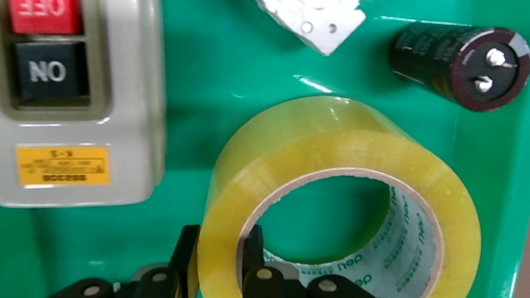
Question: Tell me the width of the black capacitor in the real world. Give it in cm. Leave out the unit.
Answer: 2.8

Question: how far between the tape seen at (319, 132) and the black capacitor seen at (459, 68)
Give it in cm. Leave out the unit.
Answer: 5.3

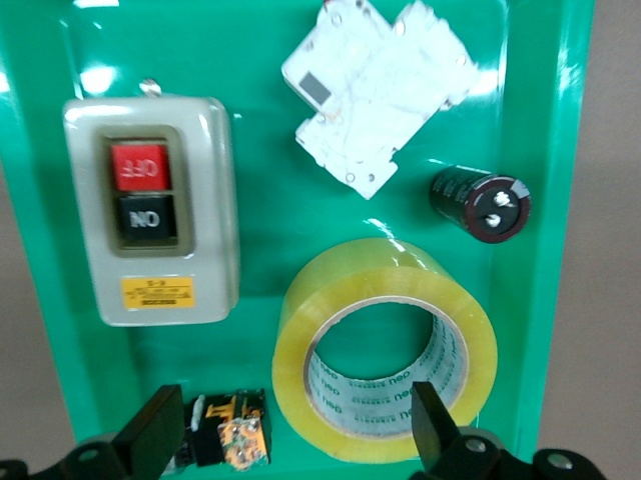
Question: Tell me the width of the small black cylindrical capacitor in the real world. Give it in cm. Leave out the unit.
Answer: 2.8

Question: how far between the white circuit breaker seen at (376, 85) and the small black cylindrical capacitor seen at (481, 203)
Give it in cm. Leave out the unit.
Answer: 6.7

